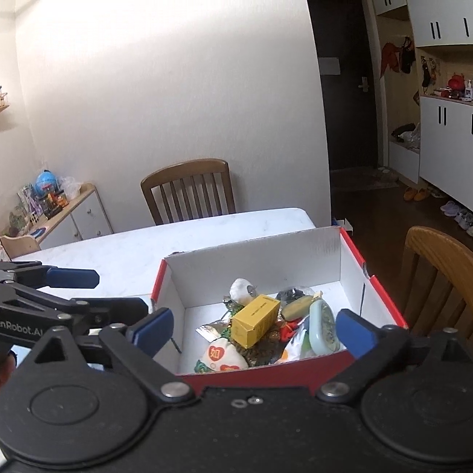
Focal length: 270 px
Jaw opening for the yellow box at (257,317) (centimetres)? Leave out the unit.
4.1
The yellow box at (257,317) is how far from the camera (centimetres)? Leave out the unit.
31.3
